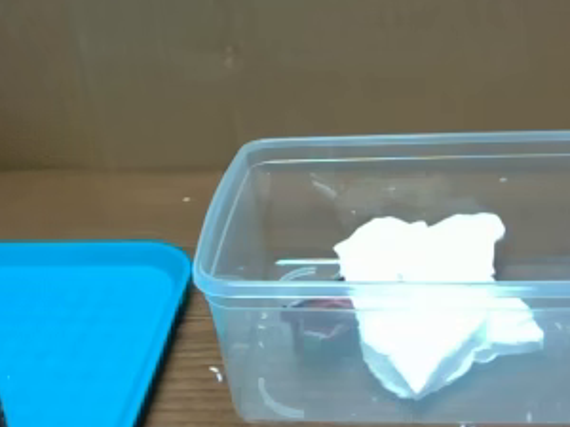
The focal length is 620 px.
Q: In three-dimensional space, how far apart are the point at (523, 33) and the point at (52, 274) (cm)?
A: The Euclidean distance from the point at (523, 33) to the point at (52, 274) measures 45.5 centimetres.
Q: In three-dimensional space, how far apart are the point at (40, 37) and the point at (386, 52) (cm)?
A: The Euclidean distance from the point at (40, 37) to the point at (386, 52) measures 34.6 centimetres.
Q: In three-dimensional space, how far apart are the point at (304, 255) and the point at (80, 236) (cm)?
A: The Euclidean distance from the point at (304, 255) to the point at (80, 236) measures 21.1 centimetres.
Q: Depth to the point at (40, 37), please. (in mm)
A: Relative to the camera, the point at (40, 37) sits at a depth of 619 millimetres.
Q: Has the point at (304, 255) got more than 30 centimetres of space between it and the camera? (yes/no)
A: yes
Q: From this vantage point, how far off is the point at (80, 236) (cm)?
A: The point at (80, 236) lies at roughly 55.2 centimetres from the camera.
